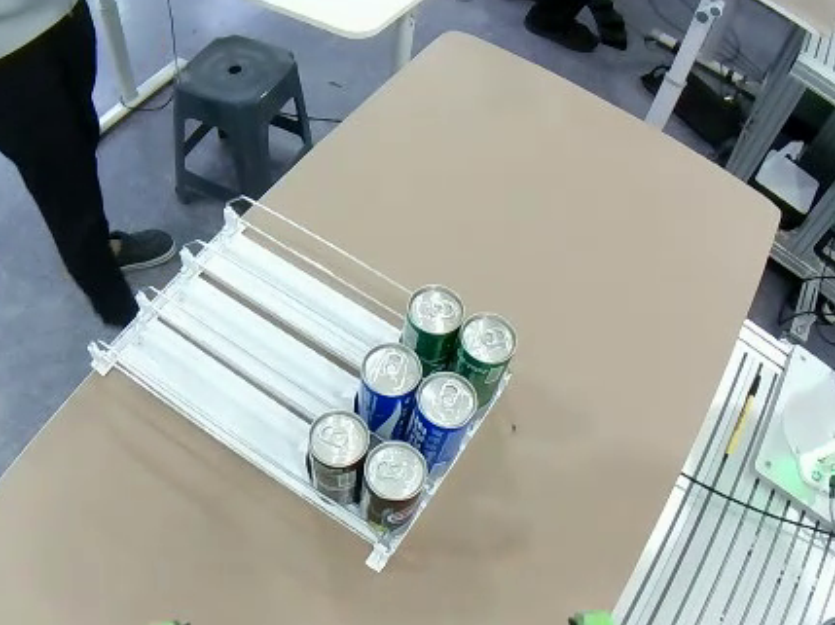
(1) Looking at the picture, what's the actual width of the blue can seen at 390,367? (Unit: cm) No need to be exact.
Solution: About 4 centimetres
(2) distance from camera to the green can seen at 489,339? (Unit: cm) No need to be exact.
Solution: About 61 centimetres
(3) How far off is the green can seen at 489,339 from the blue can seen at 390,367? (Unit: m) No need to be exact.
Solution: About 0.09 metres
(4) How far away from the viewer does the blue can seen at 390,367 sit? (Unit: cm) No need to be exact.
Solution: About 59 centimetres
